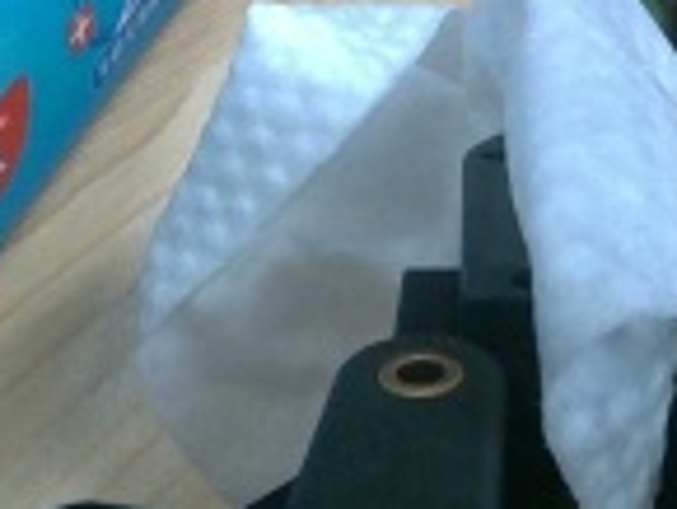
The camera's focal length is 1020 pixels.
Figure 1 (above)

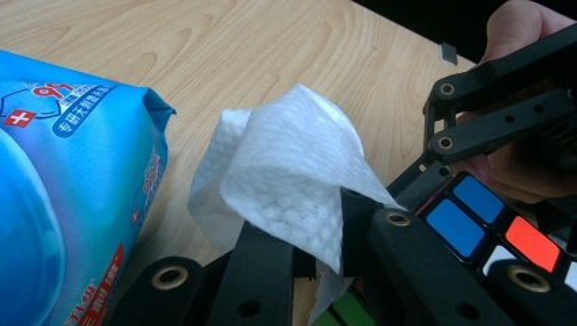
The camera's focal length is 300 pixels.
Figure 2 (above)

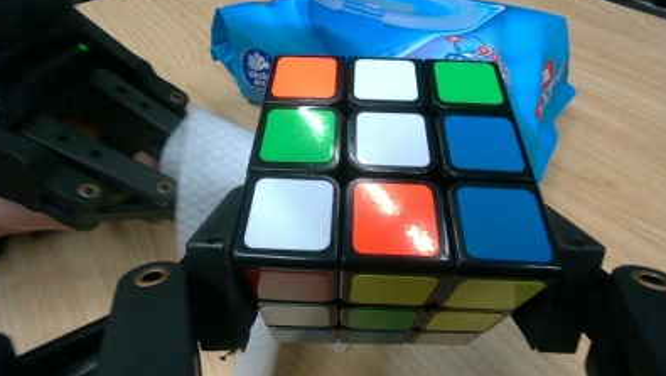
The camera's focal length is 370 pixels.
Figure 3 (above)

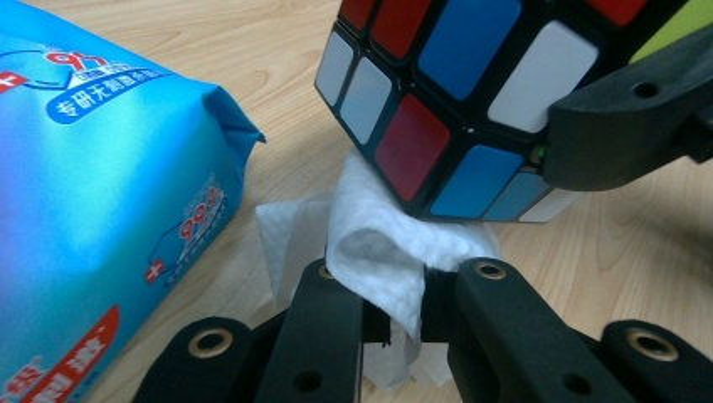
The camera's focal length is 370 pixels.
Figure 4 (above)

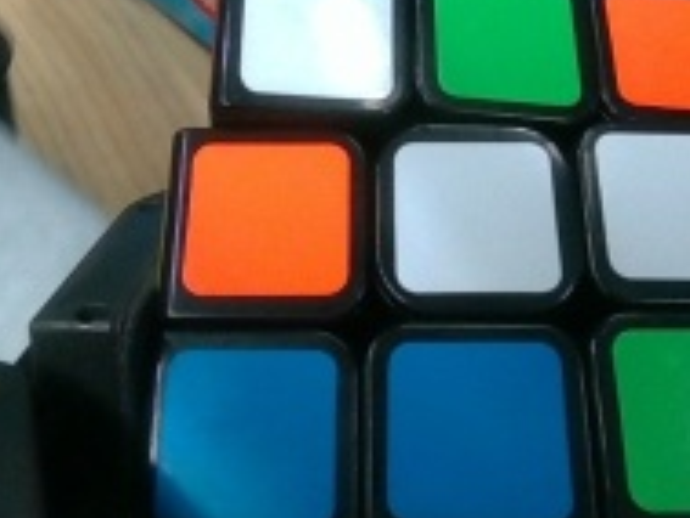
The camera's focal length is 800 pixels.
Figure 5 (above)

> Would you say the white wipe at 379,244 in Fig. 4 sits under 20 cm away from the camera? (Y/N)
Y
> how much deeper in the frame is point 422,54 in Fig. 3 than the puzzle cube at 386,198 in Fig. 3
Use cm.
approx. 12.3 cm
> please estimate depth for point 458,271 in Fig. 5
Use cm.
approx. 6.5 cm
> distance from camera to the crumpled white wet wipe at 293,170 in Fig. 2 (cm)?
approx. 7.6 cm
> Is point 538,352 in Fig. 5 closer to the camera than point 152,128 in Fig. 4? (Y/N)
Y
